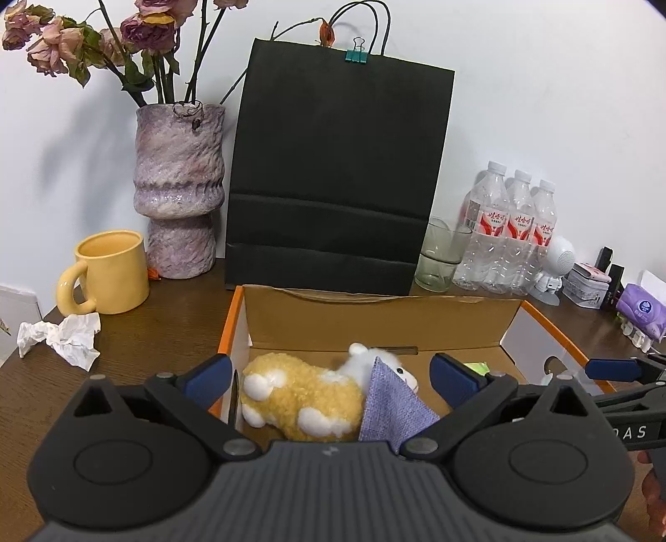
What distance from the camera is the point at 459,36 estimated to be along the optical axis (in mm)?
364

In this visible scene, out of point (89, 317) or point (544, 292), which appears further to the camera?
point (544, 292)

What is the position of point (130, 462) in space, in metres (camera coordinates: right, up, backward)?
(-0.041, -0.037, -0.045)

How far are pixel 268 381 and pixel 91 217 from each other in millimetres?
523

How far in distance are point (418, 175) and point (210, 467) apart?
37.5 cm

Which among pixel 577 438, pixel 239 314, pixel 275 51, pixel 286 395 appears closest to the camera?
pixel 577 438

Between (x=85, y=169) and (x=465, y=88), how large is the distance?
0.69 metres

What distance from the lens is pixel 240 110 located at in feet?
1.04

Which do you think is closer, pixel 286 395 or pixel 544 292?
pixel 286 395

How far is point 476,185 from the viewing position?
469 millimetres

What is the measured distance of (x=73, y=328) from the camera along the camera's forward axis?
9.57 inches

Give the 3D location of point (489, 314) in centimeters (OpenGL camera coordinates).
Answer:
(18.5, -4.0, -33.1)

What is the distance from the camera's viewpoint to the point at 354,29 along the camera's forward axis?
0.36 metres

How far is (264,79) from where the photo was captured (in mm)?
305

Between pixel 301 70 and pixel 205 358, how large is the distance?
338 mm

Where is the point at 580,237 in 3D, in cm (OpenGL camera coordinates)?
(57.1, 9.9, -54.2)

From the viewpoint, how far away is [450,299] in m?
0.31

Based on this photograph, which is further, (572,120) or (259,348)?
(572,120)

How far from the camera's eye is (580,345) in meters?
0.39

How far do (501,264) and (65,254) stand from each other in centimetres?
87.4

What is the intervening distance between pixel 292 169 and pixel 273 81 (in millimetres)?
113

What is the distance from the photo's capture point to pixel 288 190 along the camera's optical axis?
363 mm

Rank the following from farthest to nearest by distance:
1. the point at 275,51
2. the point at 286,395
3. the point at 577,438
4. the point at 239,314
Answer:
the point at 275,51 > the point at 239,314 > the point at 286,395 > the point at 577,438
